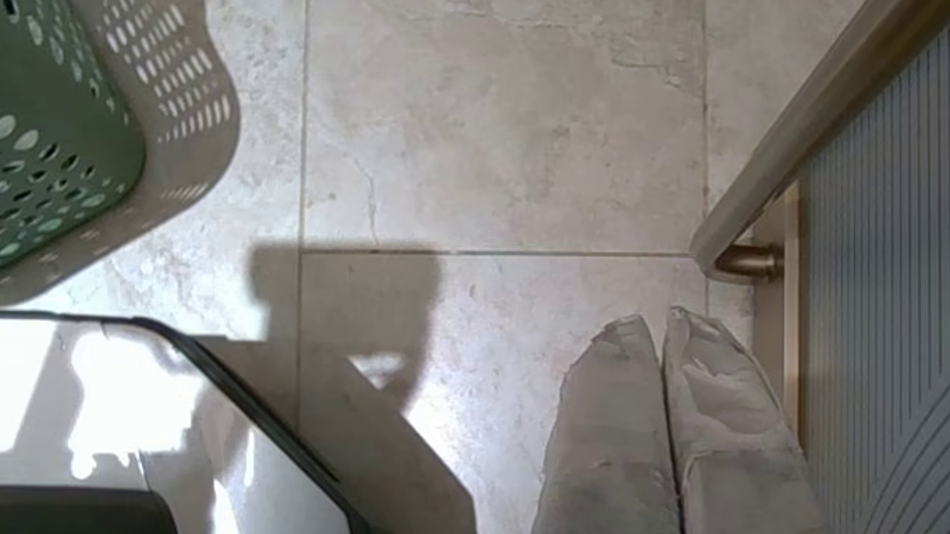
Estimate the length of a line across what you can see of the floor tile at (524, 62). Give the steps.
Physical size: about 32.2 cm
Opposite edges: (309, 62), (701, 62)
Size in the image = 701 - 309 = 392 px
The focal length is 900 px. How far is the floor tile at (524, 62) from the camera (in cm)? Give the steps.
Distance from the camera = focal length * physical size / size in the image = 900 * 32.2 / 392 = 73.9 cm
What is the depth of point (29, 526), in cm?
46.3
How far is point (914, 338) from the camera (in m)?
0.439
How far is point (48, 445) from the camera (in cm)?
46.4
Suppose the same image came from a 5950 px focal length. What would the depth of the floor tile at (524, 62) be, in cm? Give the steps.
Distance from the camera = focal length * physical size / size in the image = 5950 * 32.2 / 392 = 488.8 cm
